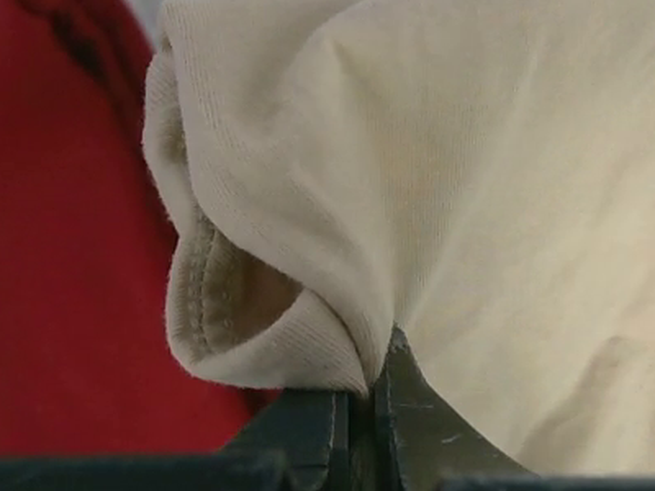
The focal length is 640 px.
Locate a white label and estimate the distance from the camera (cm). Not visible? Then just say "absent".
absent
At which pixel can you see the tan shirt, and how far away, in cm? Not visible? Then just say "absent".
x=569, y=180, 17.5 centimetres
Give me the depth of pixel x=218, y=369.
10.2 centimetres.
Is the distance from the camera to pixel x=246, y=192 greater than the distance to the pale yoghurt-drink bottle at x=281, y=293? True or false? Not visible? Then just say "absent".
absent
